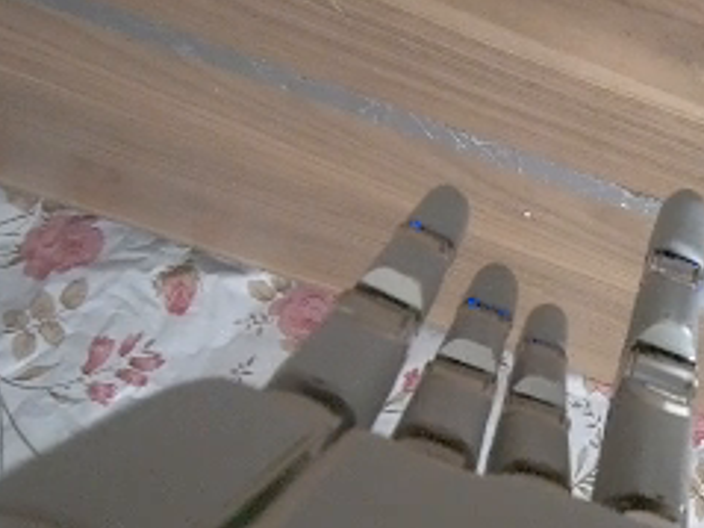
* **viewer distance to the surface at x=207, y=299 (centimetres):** 65
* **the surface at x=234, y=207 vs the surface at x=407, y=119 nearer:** surface at x=407, y=119
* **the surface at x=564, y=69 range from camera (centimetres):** 31
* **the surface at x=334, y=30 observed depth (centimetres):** 36
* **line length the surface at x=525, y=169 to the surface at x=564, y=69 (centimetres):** 8
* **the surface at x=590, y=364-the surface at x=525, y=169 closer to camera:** surface at x=525, y=169
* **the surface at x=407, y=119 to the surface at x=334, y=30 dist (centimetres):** 6
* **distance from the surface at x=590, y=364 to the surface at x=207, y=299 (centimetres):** 34
